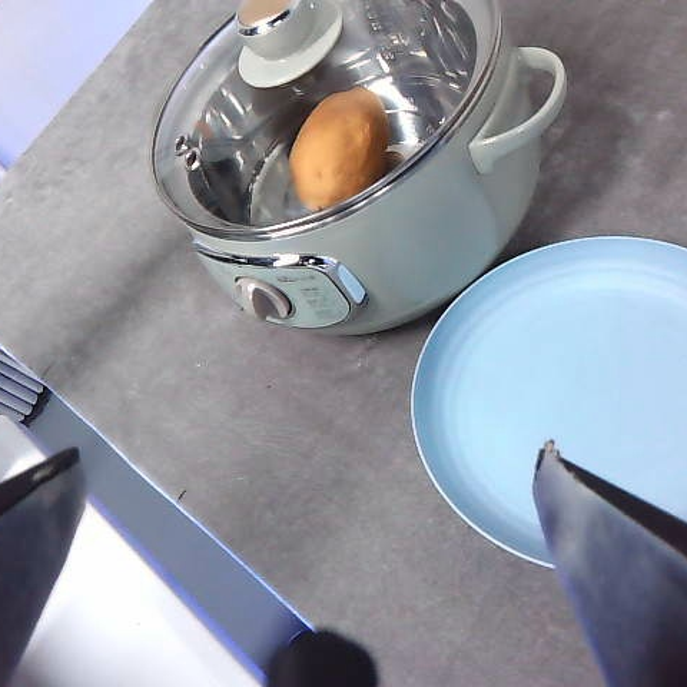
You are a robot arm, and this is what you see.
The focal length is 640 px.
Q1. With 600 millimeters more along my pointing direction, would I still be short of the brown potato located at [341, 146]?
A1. No.

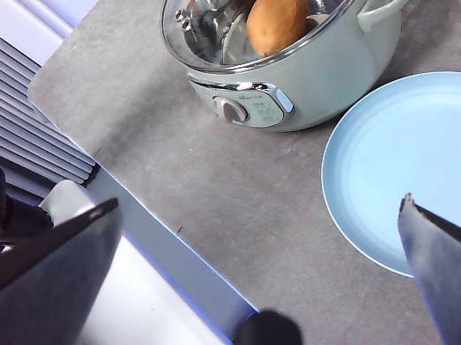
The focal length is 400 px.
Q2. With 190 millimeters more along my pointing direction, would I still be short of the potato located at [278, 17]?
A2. Yes.

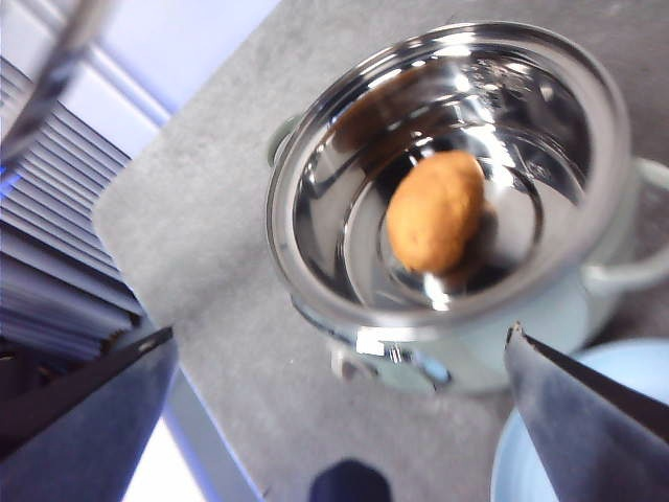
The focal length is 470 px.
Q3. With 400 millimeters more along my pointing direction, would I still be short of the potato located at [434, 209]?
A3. No.

